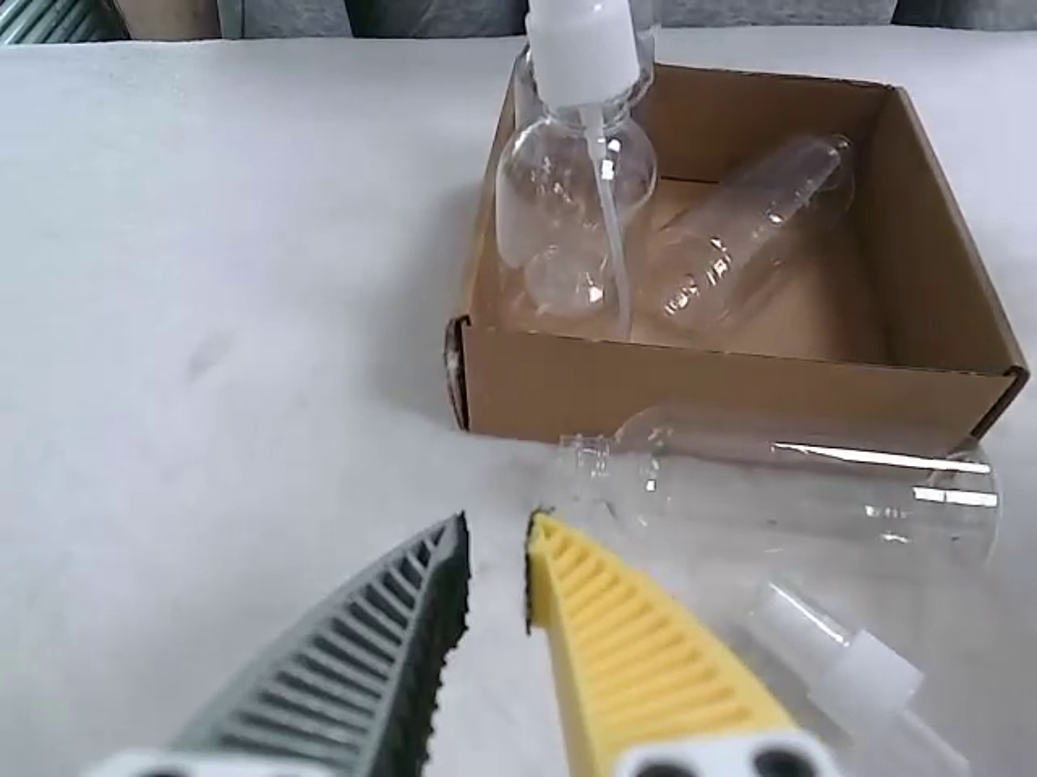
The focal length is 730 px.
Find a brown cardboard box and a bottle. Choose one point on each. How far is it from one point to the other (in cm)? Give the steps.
Brown cardboard box: at (891, 335), depth ≈ 29.3 cm
Bottle: at (725, 251), depth ≈ 31.5 cm
Offset across the image ≈ 7.1 cm
Depth offset = 31.5 - 29.3 = 2.2 cm
Straight-line distance = √(offset across the image² + depth offset²) = √(7.1² + 2.2²) = 7.4 cm
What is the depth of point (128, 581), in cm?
23.7
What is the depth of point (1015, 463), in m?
0.26
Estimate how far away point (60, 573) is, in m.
0.24
